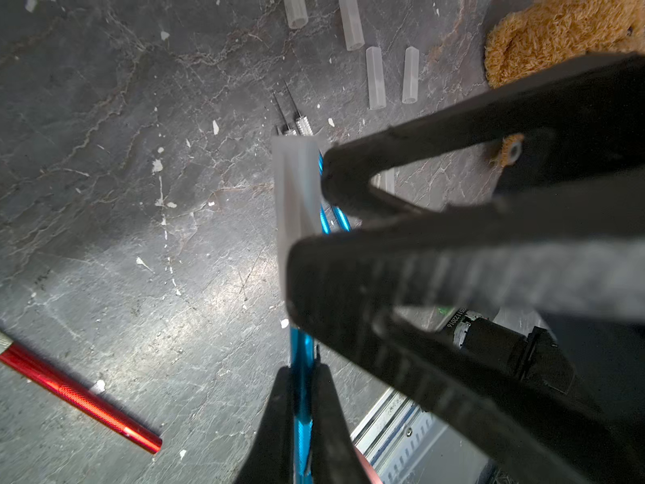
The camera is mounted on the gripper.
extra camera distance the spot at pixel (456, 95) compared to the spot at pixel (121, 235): 15.3 cm
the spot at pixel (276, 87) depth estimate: 16.2 cm
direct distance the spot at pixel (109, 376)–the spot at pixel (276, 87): 17.8 cm
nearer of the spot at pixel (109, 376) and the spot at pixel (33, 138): The spot at pixel (33, 138)
